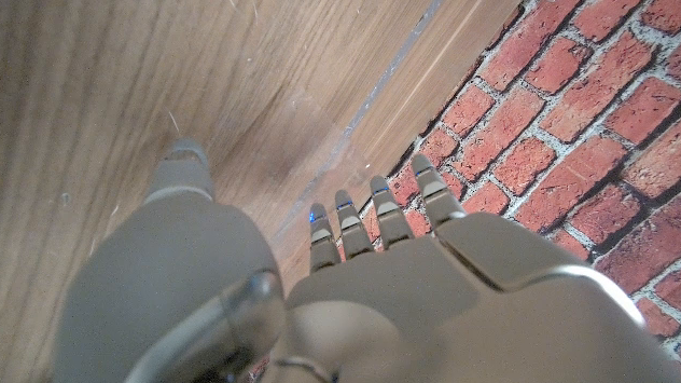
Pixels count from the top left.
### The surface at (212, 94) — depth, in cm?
14.3 cm.

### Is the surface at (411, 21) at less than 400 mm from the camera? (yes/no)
Yes.

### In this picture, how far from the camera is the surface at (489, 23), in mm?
409 mm.

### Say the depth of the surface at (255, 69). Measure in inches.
6.1 in.

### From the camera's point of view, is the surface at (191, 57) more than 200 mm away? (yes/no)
No.

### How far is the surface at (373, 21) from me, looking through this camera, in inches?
8.1 in.

